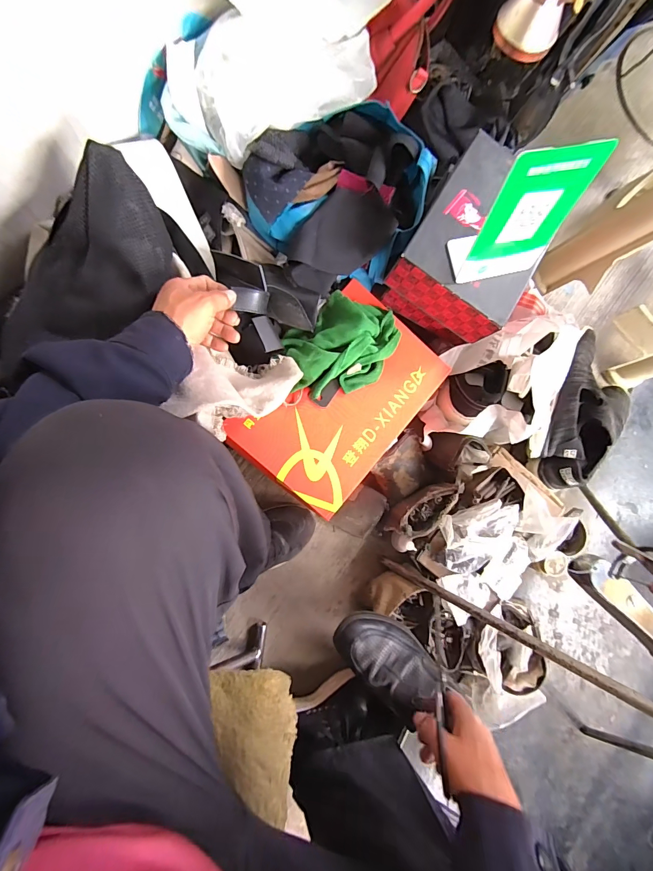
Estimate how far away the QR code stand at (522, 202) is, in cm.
42.4
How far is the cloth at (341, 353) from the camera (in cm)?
55.2
